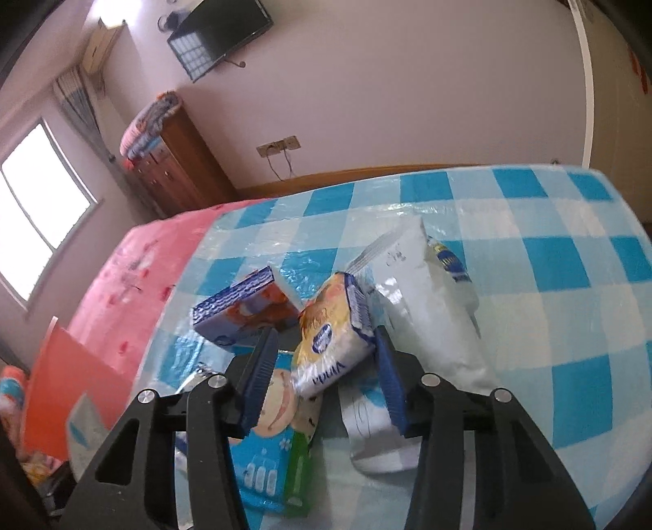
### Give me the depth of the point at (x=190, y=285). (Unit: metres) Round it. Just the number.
0.29

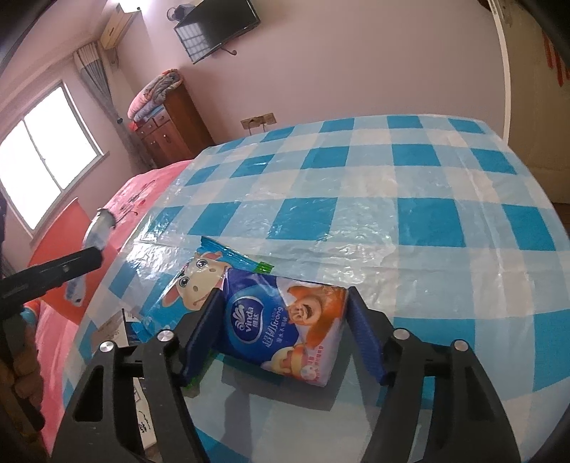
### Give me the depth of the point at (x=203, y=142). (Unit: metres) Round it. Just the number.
1.89

